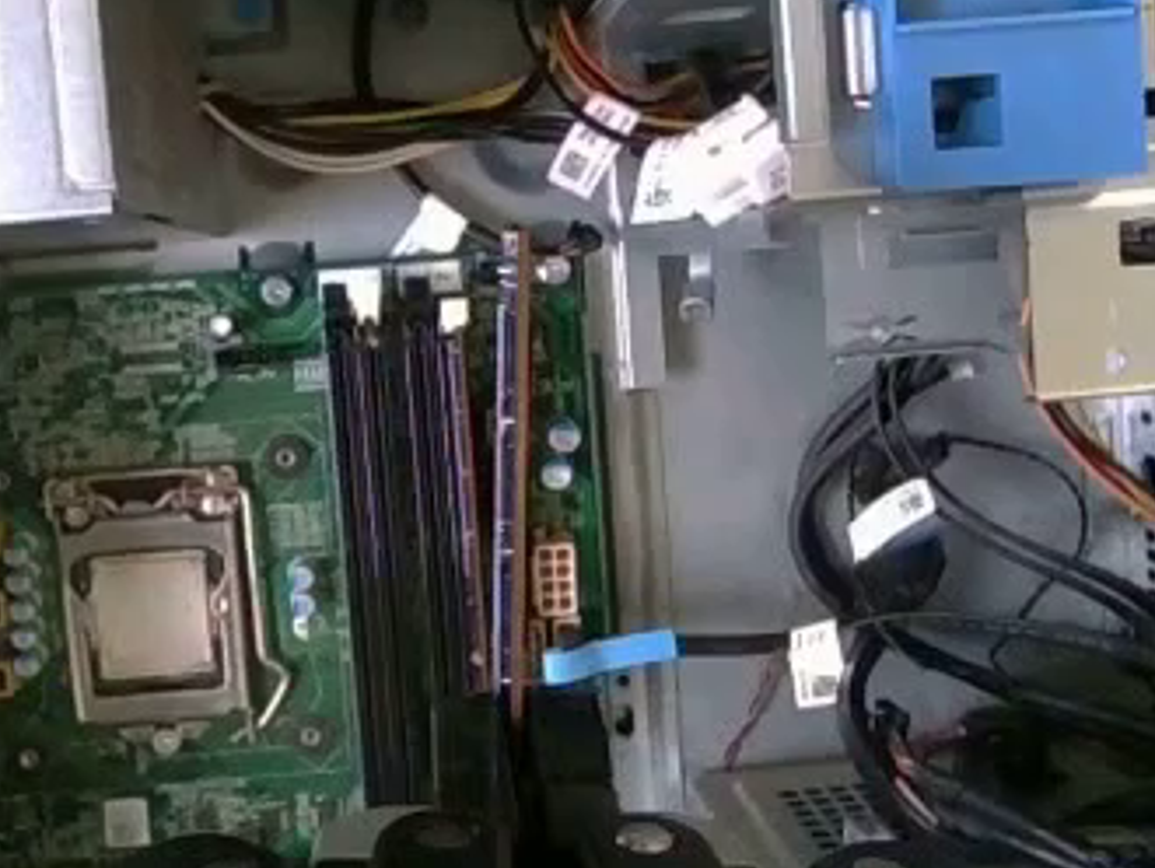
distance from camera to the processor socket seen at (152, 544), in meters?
around 0.360 m
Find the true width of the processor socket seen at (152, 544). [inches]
around 2.0 in
